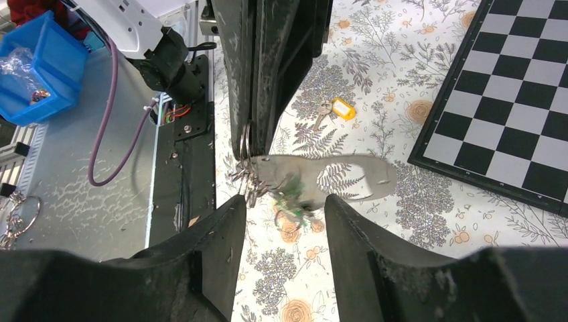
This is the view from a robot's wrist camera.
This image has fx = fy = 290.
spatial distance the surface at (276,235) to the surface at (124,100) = 0.49 m
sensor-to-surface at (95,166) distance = 0.59 m
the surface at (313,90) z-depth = 0.49 m
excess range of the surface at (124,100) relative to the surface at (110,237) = 0.15 m
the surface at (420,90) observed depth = 0.43 m
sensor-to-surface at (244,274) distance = 0.40 m
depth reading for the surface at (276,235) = 0.41 m
